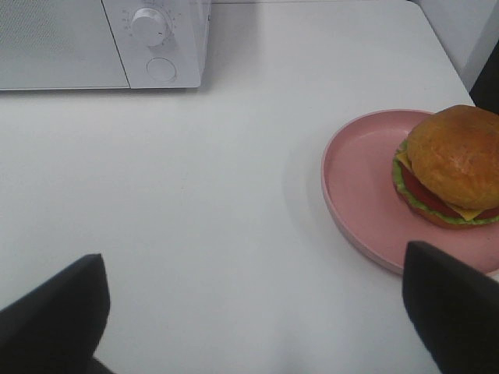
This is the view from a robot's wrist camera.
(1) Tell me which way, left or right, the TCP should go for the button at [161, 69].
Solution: In the photo, the button at [161, 69] is found to the left of the gripper.
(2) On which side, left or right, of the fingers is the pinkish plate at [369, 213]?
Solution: From the hand's current position, the pinkish plate is to the right.
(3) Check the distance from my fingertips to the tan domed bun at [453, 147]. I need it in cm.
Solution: The tan domed bun at [453, 147] is located 28.1 cm from the end effector's fingertips.
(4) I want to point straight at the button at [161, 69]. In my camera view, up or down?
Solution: Judging by the wrist camera, the tool tip reaches alignment with the button at [161, 69] by moving up.
